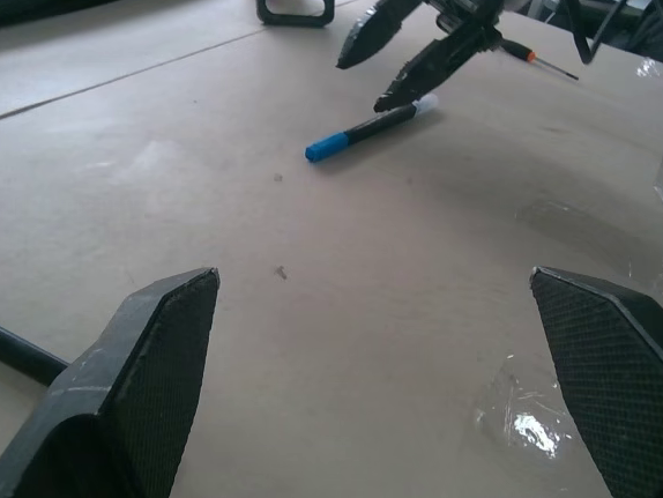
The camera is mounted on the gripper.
Can you tell how far point x=662, y=194 is from the camera?
(a) 69 millimeters
(b) 147 millimeters
(c) 315 millimeters
(c)
What's the range from the camera to point x=388, y=188?
(a) 108 millimeters
(b) 268 millimeters
(c) 69 millimeters
(d) 170 millimeters
(b)
Find the depth of point x=556, y=348.
(a) 152 millimeters
(b) 92 millimeters
(c) 253 millimeters
(b)
If I'm looking through this camera, how far away is point x=593, y=250?
(a) 138 millimeters
(b) 259 millimeters
(c) 486 millimeters
(b)
